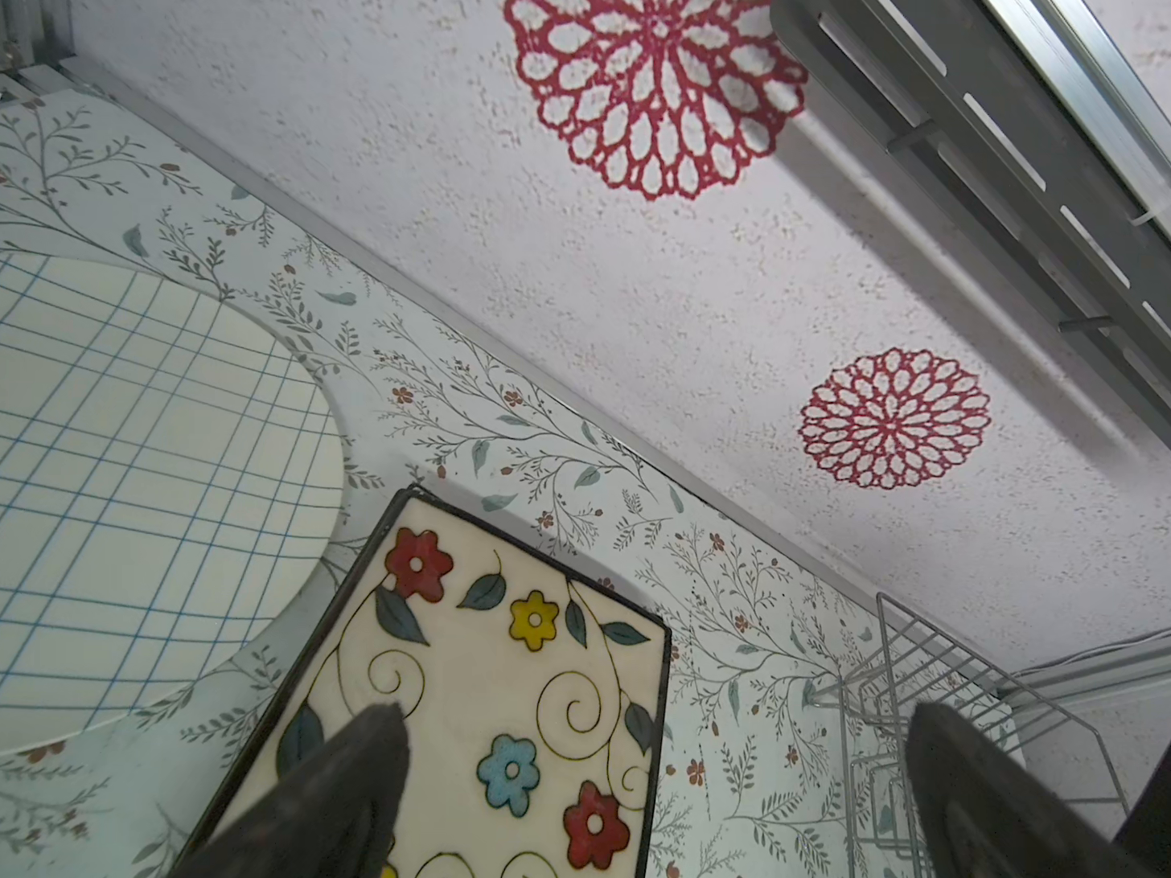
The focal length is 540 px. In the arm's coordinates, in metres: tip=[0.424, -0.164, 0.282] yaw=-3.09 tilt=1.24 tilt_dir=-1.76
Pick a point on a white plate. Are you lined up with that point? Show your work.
White plate: at (137, 461)
Where the gripper would land if it went straight down: (328, 856)
Error right in the picture ≈ -0.154 m
Error up in the picture ≈ 0.160 m
Picture right, in the arm's axes = (cos(yaw), sin(yaw)) = (cos(-3.09), sin(-3.09)) = (-0.999, -0.052)
Picture up, in the arm's axes = (-sin(yaw), cos(yaw)) = (0.052, -0.999)
Move = error right × picture right + error up × picture up = -0.154 × (-0.999, -0.052) + 0.160 × (0.052, -0.999) = (0.162, -0.152) m
Target = tip + move = (0.424, -0.164) + (0.162, -0.152) = (0.586, -0.316) m
Distance to move = √(0.162² + (-0.152)²) = 0.222 m
Lined up (within 0.02 m)? 0.222 ≥ 0.02, so no
